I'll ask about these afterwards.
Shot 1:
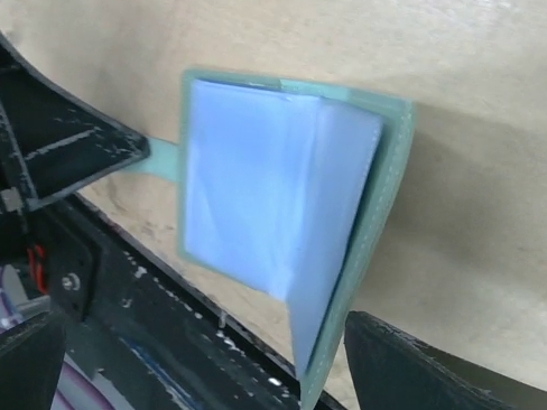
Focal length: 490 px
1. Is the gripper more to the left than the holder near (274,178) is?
yes
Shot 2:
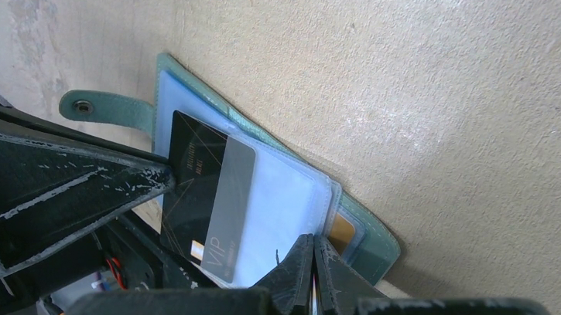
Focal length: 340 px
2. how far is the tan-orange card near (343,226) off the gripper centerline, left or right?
0.011 metres to the right
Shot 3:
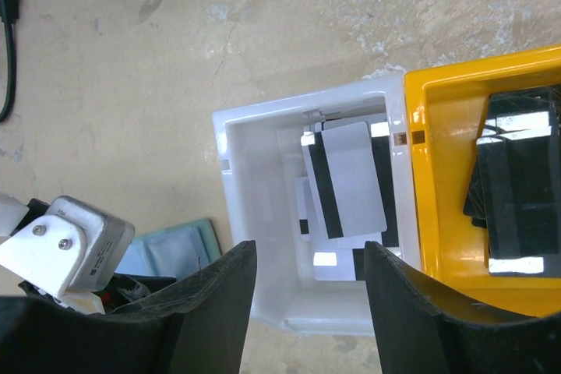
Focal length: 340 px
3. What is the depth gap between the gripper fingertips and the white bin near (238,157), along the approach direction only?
approximately 0.087 metres
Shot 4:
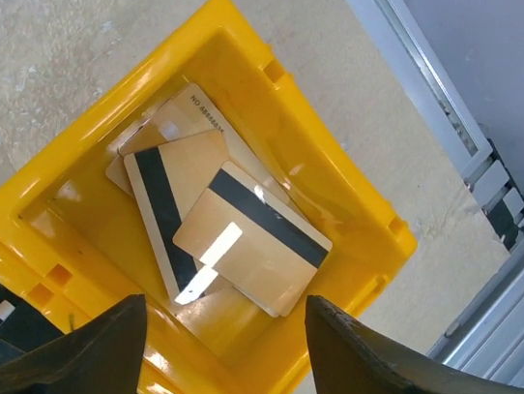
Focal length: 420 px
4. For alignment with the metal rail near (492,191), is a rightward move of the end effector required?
yes
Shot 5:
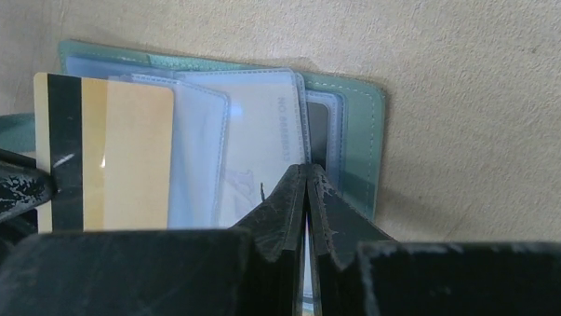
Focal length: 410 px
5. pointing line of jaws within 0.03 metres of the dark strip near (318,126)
yes
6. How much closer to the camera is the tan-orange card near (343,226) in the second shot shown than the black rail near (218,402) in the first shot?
0.153 metres
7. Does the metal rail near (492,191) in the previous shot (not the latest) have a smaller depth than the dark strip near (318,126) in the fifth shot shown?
no
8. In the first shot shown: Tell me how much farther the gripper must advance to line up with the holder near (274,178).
approximately 0.090 metres
